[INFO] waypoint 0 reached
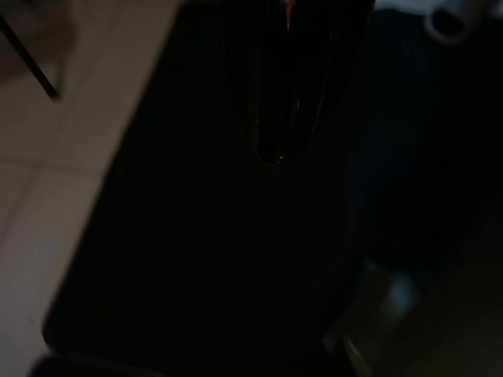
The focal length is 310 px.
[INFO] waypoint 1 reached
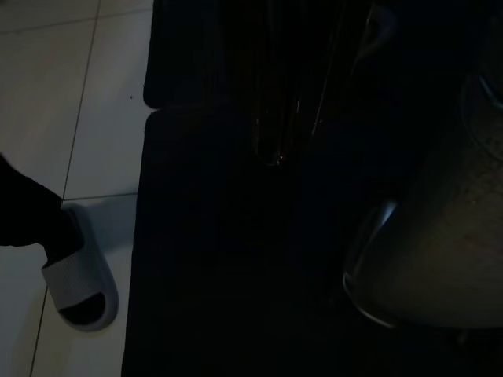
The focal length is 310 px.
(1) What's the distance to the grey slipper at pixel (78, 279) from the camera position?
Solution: Roughly 23.2 inches
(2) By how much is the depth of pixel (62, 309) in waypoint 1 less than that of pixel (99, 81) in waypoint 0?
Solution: 7.3 inches
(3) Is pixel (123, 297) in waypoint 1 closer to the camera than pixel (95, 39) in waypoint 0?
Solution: Yes
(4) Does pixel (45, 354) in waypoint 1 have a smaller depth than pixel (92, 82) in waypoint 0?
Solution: Yes
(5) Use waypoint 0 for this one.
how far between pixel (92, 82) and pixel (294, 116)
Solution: Roughly 33.2 inches
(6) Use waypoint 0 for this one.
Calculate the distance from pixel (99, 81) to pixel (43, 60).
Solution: Roughly 7.5 inches
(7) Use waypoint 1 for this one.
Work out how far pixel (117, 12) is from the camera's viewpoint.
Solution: Roughly 34.2 inches
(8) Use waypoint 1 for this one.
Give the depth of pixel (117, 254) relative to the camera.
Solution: Roughly 24.4 inches
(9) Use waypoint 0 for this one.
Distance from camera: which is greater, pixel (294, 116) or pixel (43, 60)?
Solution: Pixel (43, 60)
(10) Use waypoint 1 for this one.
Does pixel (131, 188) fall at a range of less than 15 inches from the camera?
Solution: No
